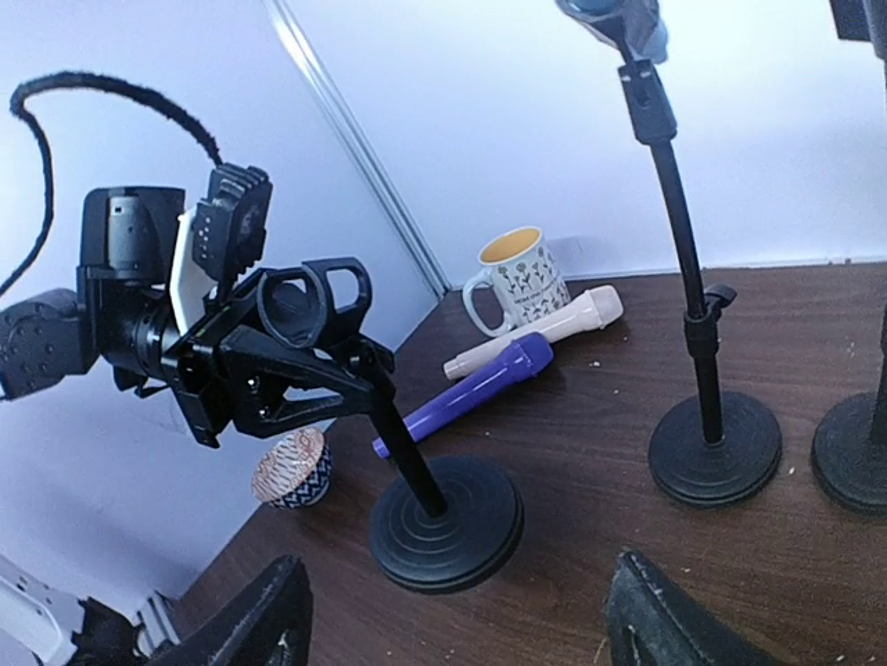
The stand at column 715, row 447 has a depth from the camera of thirty-two centimetres.
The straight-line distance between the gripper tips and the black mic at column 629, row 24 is twenty-two centimetres.
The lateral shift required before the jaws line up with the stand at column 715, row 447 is twenty-one centimetres right.
